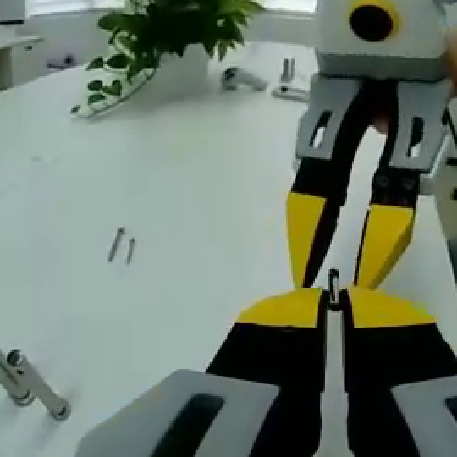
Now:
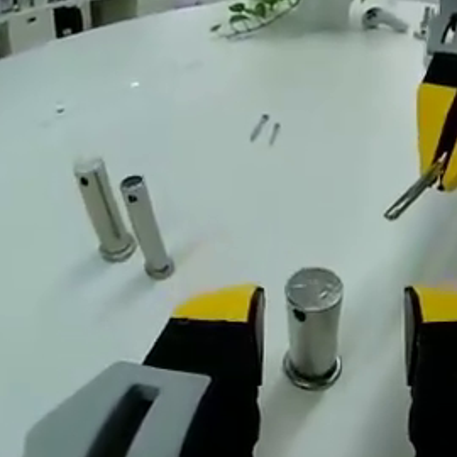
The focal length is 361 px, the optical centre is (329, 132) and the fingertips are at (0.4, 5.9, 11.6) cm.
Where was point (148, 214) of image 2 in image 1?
[33, 379]
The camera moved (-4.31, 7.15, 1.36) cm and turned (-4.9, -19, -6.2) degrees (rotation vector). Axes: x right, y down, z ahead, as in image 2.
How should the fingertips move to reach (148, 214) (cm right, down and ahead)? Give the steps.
Same point in image 1: (33, 379)
Lens distortion: too large to triangulate
Depth by eye ≈ 16.3 cm
Right of the camera ≈ -9.2 cm
Down from the camera ≈ 4.1 cm
Offset = (right, down, depth) − fingertips = (-9.2, 4.1, 16.3) − (0.4, 5.9, 11.6) = (-9.6, -1.8, 4.7) cm
Between the fingers? no
